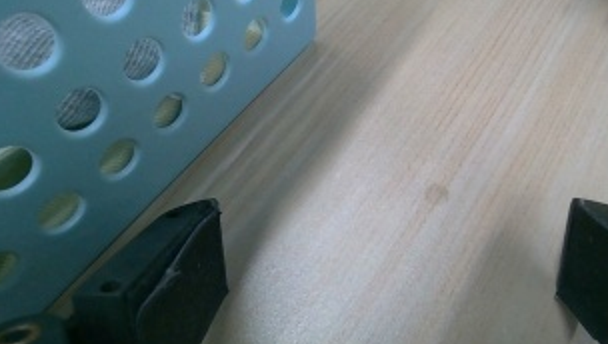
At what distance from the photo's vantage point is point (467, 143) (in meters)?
0.12

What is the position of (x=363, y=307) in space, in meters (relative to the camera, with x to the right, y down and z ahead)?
(0.013, 0.030, 0.095)

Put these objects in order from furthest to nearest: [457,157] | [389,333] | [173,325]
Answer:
[457,157] → [389,333] → [173,325]

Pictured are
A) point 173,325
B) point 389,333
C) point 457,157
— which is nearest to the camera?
point 173,325

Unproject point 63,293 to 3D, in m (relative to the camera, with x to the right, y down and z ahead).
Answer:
(-0.053, 0.027, 0.100)

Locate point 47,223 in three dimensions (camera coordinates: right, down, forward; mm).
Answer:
(-51, 10, 90)

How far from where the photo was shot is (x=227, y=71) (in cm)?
11.0

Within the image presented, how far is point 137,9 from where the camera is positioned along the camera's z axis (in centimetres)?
8.1

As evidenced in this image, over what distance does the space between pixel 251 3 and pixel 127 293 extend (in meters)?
0.07

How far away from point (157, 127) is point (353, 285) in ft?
0.18

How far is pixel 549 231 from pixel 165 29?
3.85 inches

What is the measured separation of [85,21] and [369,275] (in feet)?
0.24

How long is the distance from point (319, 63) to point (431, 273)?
0.07 m

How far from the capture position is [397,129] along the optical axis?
0.396 feet

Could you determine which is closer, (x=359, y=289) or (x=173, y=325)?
(x=173, y=325)

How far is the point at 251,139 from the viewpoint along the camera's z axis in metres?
0.12

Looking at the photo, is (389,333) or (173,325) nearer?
(173,325)

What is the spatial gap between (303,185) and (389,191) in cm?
2.2

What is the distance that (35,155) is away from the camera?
0.259 feet

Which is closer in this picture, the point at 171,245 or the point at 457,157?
the point at 171,245

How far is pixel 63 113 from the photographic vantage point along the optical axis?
0.09m

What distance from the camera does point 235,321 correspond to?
96 millimetres

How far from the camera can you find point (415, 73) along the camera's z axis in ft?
0.43
